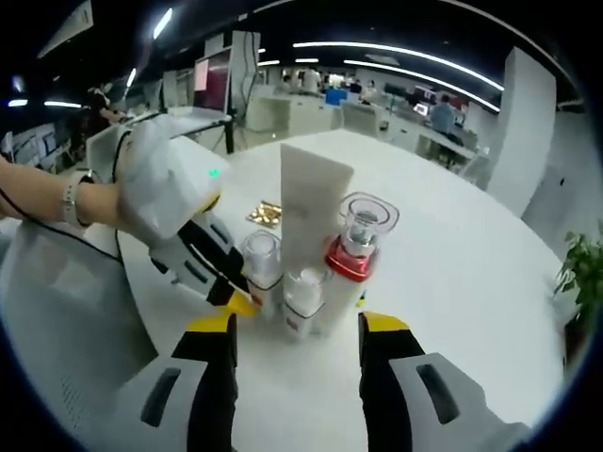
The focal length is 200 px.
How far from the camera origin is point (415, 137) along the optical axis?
5.827 feet

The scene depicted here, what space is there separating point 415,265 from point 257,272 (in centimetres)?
28.1

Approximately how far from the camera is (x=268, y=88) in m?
3.00

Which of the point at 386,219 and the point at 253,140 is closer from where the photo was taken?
the point at 386,219

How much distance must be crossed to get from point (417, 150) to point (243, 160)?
7.044ft

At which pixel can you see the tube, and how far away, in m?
(303, 303), 0.149 m

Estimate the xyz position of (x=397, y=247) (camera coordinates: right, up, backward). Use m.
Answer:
(0.182, -0.037, -0.336)

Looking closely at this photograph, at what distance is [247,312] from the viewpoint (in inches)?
7.39

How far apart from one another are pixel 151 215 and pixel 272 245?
0.313 feet

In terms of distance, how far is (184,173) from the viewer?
0.345ft

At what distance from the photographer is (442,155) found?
92.39 inches

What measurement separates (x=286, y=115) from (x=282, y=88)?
1528 mm

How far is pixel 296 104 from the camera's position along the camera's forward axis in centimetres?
258.9

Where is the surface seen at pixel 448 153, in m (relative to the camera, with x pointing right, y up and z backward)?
(2.268, 1.114, -2.227)

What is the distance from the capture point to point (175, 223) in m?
0.12

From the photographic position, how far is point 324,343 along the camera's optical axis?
20.5 centimetres

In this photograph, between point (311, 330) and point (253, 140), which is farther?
point (253, 140)

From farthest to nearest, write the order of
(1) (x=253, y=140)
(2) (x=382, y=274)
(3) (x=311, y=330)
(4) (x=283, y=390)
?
1. (1) (x=253, y=140)
2. (2) (x=382, y=274)
3. (3) (x=311, y=330)
4. (4) (x=283, y=390)
